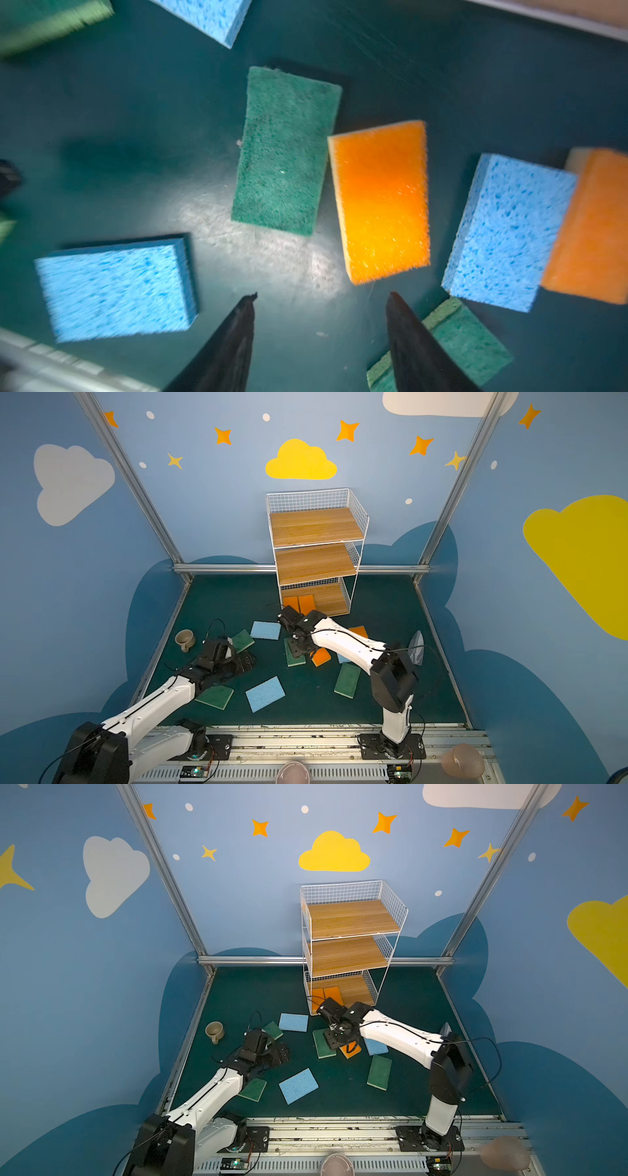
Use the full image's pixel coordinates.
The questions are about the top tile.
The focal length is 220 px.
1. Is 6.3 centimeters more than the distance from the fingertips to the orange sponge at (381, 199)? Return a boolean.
False
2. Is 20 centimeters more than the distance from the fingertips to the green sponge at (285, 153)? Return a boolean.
True
